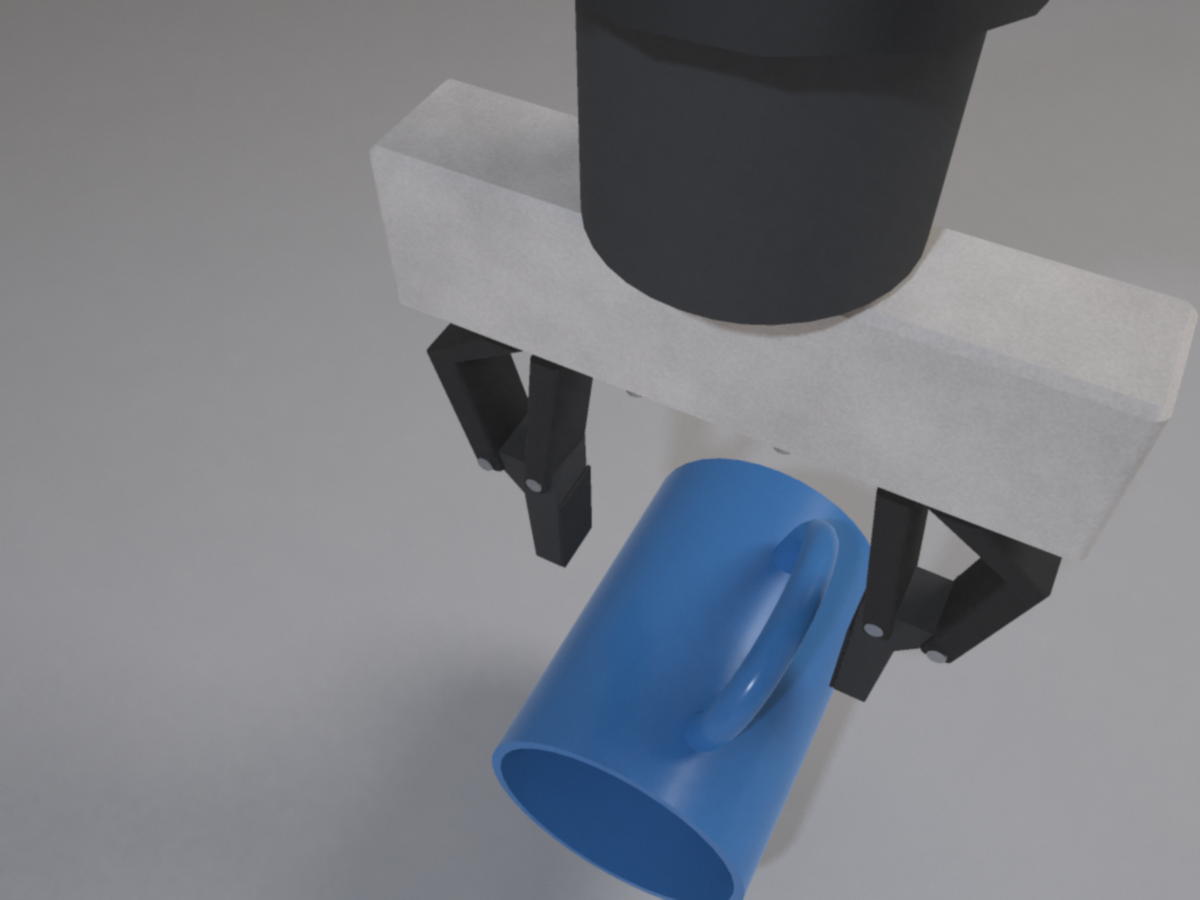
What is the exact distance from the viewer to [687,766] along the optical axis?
11.04 inches

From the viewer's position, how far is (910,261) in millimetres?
184

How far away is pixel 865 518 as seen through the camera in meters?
0.520

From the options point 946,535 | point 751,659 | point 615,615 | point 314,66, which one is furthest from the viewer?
point 314,66

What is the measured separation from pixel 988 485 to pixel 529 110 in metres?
0.118

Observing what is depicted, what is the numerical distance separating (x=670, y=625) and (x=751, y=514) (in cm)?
4.6

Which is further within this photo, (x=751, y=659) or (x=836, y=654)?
(x=836, y=654)

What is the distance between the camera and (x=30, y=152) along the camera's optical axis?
0.882 metres

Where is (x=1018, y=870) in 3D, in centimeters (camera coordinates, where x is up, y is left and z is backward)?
(-14.4, -14.3, -37.3)

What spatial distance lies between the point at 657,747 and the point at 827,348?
0.429 ft

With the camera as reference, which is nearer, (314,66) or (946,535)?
(946,535)

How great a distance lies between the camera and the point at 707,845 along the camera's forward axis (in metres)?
0.333

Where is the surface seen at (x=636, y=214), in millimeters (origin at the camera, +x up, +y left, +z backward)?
(38, -6, -174)

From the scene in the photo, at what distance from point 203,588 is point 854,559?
0.969ft

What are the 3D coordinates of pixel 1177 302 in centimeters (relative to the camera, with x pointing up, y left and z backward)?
(2.5, -9.9, -18.7)

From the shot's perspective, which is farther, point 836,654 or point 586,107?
point 836,654

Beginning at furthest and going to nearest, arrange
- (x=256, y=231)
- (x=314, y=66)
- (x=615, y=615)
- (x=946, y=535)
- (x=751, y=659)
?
(x=314, y=66) → (x=256, y=231) → (x=946, y=535) → (x=615, y=615) → (x=751, y=659)

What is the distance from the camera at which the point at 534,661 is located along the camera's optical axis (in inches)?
17.66

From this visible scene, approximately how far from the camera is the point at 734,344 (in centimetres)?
20.5

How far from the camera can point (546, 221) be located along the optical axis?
0.207 metres

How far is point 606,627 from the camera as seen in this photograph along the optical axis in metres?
0.311

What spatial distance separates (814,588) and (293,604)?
0.277 m

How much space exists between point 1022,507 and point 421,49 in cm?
101.8
